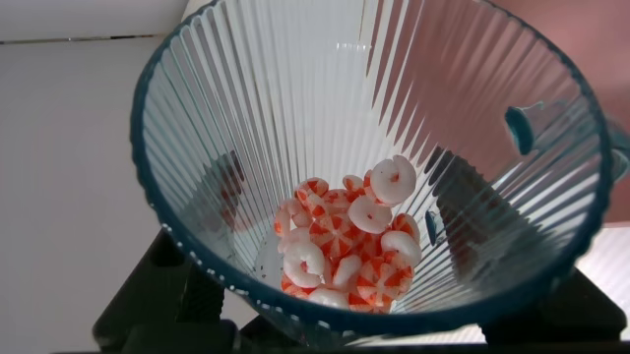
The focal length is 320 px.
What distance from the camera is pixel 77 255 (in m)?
0.313

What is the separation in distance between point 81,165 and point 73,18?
168 millimetres

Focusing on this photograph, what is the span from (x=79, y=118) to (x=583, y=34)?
446 millimetres

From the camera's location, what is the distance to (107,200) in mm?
344

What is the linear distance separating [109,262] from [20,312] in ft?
0.246

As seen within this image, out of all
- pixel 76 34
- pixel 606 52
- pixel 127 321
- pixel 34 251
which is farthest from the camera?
pixel 76 34

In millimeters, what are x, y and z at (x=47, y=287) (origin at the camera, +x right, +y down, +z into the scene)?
(-243, 104, 293)

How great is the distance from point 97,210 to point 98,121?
107mm

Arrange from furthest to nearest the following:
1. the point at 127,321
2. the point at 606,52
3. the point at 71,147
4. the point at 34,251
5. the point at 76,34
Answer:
the point at 76,34, the point at 71,147, the point at 34,251, the point at 606,52, the point at 127,321

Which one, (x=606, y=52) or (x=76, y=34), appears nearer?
(x=606, y=52)

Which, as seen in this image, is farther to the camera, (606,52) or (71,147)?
(71,147)

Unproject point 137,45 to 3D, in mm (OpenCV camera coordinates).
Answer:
(-232, -177, 427)

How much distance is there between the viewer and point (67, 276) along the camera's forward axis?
303mm

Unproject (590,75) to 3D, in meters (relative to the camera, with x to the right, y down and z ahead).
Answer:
(0.145, -0.052, 0.163)

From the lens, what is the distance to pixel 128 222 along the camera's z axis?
0.348m

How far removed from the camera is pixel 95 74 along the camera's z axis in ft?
1.259

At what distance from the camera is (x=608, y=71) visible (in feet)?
0.517

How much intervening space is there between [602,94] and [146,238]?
398 millimetres

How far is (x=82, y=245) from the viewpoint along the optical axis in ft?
1.043

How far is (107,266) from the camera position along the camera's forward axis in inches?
12.75

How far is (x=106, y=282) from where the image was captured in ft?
1.046

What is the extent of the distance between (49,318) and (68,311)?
0.014 meters
